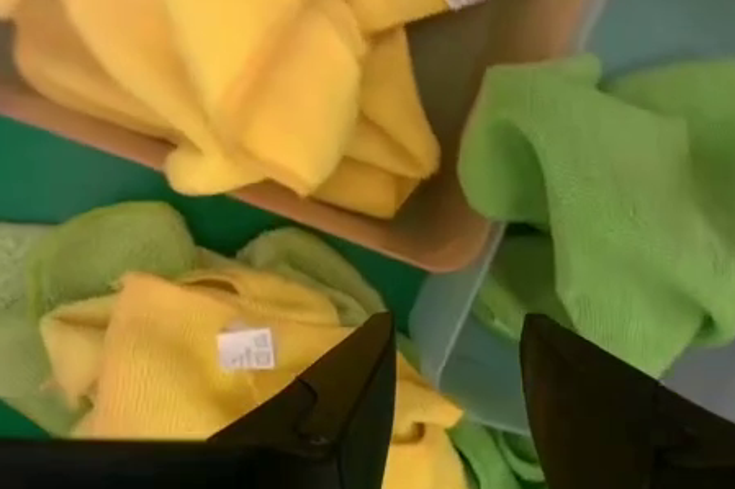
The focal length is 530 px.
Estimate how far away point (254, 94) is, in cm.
16.8
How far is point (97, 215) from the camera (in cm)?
22.2
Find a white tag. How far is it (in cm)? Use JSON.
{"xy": [246, 345], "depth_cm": 21.1}
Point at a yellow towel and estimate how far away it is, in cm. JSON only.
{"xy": [130, 340], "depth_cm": 20.3}
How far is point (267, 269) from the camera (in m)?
0.25
